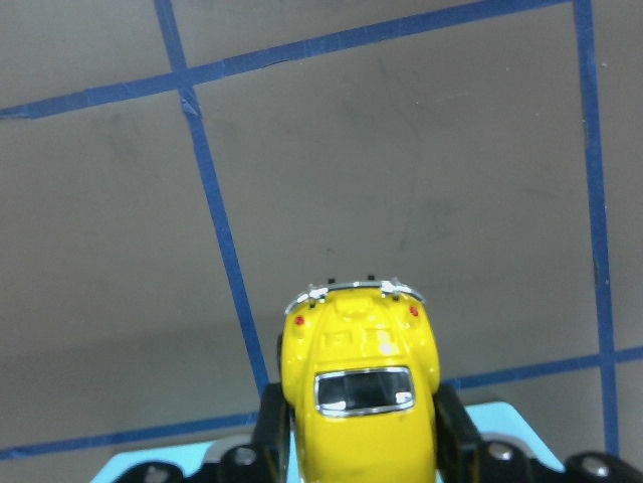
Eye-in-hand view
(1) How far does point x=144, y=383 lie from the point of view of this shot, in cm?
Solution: About 33.9 centimetres.
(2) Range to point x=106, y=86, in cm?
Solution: About 28.9 centimetres.
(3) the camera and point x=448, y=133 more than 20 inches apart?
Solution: No.
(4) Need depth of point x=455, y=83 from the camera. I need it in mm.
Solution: About 280 millimetres.
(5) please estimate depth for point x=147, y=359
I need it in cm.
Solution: About 33.5 centimetres.
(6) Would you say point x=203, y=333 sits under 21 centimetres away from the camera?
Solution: No.
